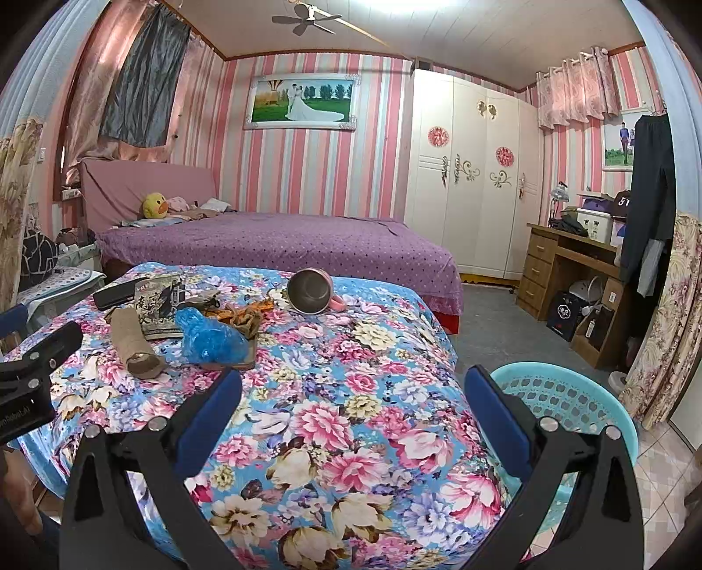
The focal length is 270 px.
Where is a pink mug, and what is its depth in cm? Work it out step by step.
Location: (310, 287)
Edge pixels: (312, 267), (318, 313)
Size in pixels = √((318 - 312)² + (313 - 267)²) = 46 px
Real size ≈ 7.9 cm
Depth = focal length × real size / size in pixels = 270 × 7.9 / 46 = 46.4 cm
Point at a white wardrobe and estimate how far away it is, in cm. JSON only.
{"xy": [476, 147], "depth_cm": 220.7}
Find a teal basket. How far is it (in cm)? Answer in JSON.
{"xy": [552, 390], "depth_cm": 31.3}
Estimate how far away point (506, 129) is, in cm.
212.5
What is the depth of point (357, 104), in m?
2.60
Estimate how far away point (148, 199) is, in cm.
158.7
